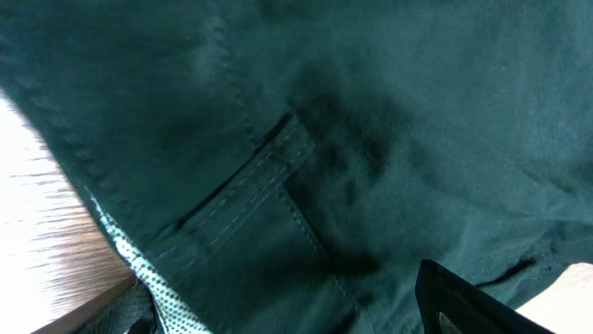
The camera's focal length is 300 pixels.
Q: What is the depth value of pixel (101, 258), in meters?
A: 0.089 meters
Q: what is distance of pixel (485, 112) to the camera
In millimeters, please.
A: 128 millimeters
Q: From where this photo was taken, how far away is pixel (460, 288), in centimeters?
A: 7.3 centimeters
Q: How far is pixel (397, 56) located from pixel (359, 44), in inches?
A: 0.6 inches
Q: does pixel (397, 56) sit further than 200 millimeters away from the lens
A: nope
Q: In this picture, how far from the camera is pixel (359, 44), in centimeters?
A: 9.6 centimeters
